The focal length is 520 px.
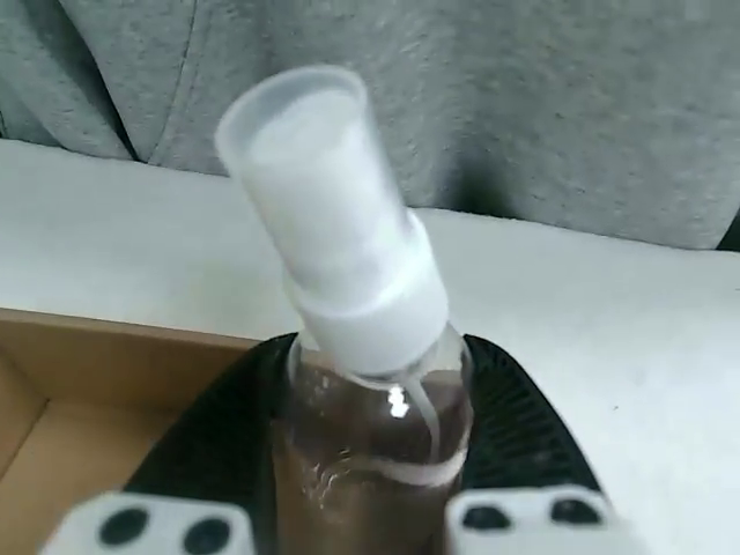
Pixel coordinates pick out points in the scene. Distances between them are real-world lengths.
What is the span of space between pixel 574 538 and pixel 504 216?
0.184 m

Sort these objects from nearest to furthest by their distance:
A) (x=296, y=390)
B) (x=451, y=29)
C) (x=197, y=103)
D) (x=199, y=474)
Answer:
1. (x=199, y=474)
2. (x=296, y=390)
3. (x=451, y=29)
4. (x=197, y=103)

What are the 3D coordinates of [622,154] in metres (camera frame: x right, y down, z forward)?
(0.097, -0.043, 0.196)

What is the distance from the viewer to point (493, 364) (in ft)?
0.382

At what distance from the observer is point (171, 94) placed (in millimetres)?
236

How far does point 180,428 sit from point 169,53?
7.03 inches

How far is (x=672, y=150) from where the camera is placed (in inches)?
7.44

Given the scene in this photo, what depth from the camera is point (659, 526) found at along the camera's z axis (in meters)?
0.166

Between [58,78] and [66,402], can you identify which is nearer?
[66,402]

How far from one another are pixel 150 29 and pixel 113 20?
0.016 m

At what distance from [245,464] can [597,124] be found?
16.8cm

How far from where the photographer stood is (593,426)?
0.186 m

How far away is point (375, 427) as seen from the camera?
10.2cm

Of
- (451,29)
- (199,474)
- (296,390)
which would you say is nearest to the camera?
(199,474)

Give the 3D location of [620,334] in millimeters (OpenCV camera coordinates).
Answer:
(101, 26, 207)

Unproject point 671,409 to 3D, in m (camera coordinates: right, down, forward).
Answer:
(0.110, 0.050, 0.189)

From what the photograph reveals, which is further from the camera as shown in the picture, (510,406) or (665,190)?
(665,190)

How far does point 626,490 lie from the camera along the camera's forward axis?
173 millimetres

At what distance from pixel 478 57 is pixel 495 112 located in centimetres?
2.4

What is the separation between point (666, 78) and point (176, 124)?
0.664 ft

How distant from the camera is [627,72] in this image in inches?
6.69

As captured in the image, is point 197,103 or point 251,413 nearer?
point 251,413

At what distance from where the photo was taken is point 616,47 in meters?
0.165
